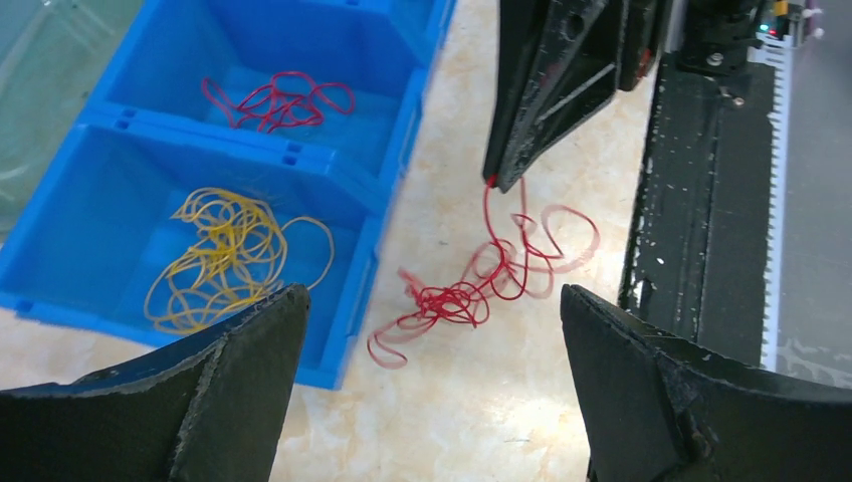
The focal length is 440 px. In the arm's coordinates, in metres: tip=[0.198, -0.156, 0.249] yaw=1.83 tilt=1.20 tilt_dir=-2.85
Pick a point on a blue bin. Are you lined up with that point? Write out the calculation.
Blue bin: at (95, 240)
Going straight down, the gripper lands at: (458, 354)
Offset right in the image ≈ -0.290 m
Offset up in the image ≈ 0.085 m
Image right, in the arm's axes = (cos(yaw), sin(yaw)) = (cos(1.83), sin(1.83)) = (-0.256, 0.967)
Image up, in the arm's axes = (-sin(yaw), cos(yaw)) = (-0.967, -0.256)
Move = offset right * image right + offset up * image up = -0.290 * (-0.256, 0.967) + 0.085 * (-0.967, -0.256) = (-0.008, -0.302) m
Goal = tip + move = (0.198, -0.156) + (-0.008, -0.302) = (0.190, -0.458) m
Length of the move = sqrt((-0.008)^2 + (-0.302)^2) = 0.302 m
Lined up (within 0.02 m)? 0.302 >= 0.02, so no
